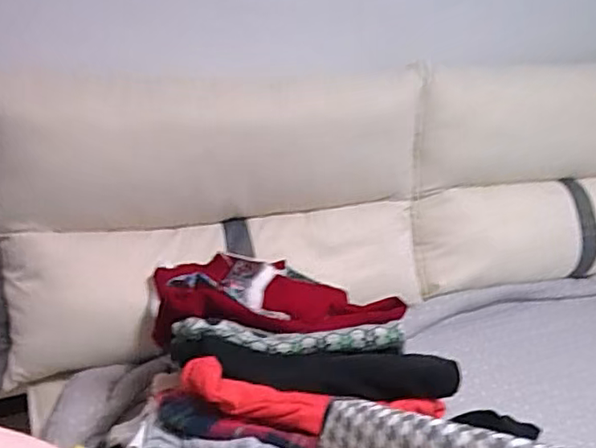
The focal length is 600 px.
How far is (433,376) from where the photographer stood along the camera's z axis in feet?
2.678

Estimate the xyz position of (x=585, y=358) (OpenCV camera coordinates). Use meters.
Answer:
(0.702, 0.328, 1.442)

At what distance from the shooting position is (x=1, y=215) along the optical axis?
119.8cm

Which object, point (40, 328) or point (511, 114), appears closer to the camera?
point (40, 328)

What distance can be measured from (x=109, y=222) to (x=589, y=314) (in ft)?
4.056

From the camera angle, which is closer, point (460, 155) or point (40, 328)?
point (40, 328)

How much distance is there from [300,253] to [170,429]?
596 mm

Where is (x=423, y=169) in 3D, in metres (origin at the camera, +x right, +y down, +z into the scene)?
(0.310, -0.133, 1.492)

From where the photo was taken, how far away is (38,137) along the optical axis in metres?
1.155

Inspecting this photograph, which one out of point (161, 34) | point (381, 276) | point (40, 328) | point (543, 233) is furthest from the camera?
point (543, 233)

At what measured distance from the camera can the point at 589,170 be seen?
1637 mm

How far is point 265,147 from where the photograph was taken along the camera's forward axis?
4.493 ft

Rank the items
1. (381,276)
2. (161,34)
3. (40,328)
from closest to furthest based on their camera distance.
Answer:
(161,34) → (40,328) → (381,276)

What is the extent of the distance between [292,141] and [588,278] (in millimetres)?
909

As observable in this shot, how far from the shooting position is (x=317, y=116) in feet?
4.344

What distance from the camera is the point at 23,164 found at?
1.177 m

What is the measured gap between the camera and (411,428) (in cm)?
44.1

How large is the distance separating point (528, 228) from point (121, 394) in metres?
1.062

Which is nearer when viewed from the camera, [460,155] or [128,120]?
[128,120]

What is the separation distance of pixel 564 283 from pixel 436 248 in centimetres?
39.6

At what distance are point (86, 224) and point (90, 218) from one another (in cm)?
1.4

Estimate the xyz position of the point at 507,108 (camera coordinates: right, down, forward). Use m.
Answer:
(0.512, -0.279, 1.494)

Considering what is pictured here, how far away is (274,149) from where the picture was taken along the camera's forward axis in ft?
4.533
